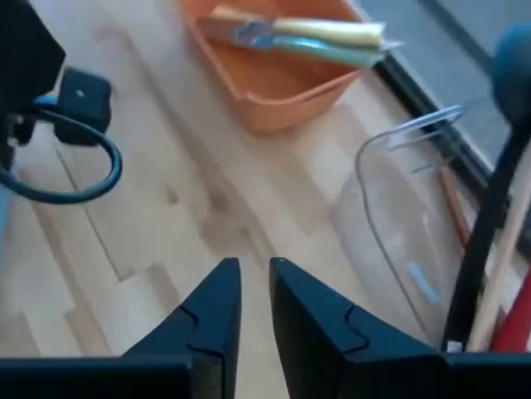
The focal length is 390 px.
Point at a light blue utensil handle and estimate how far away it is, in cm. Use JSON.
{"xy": [361, 58], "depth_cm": 35.3}
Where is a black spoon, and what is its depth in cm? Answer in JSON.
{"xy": [528, 47], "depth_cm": 32.3}
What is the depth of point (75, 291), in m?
0.361
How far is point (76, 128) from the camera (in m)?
0.300
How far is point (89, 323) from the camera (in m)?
0.352
